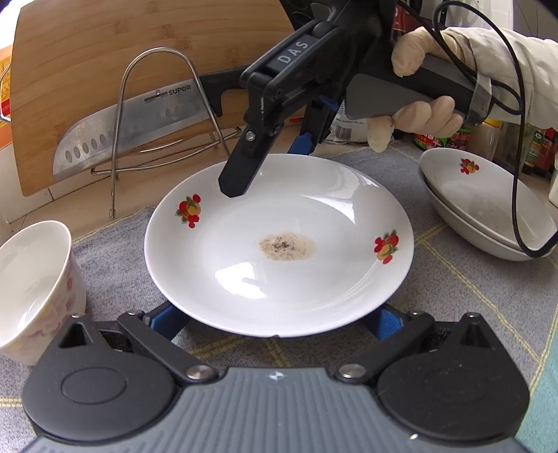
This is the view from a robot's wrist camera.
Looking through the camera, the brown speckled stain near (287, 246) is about 7 in away.
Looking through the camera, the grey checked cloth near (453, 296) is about 6 in away.
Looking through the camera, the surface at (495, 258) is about 7 in away.
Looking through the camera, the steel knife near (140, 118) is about 8 in away.
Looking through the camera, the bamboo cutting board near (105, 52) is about 7 in away.
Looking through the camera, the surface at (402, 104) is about 6 in away.
